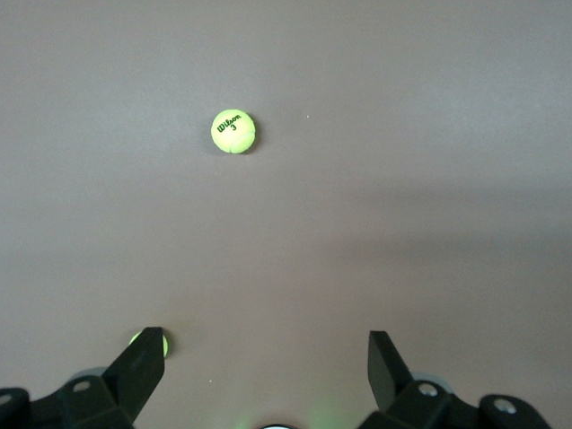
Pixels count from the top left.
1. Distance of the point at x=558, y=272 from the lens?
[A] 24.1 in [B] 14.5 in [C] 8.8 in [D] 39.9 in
[A] 24.1 in
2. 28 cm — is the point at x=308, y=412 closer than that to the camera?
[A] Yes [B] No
[B] No
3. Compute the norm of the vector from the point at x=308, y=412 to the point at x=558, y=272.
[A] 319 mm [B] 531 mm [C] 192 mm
[B] 531 mm
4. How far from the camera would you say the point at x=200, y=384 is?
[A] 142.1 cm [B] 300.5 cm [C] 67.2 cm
[C] 67.2 cm
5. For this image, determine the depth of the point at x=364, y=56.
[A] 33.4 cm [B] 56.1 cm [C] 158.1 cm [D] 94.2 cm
[B] 56.1 cm
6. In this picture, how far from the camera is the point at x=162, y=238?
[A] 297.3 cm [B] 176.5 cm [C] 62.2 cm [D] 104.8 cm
[C] 62.2 cm
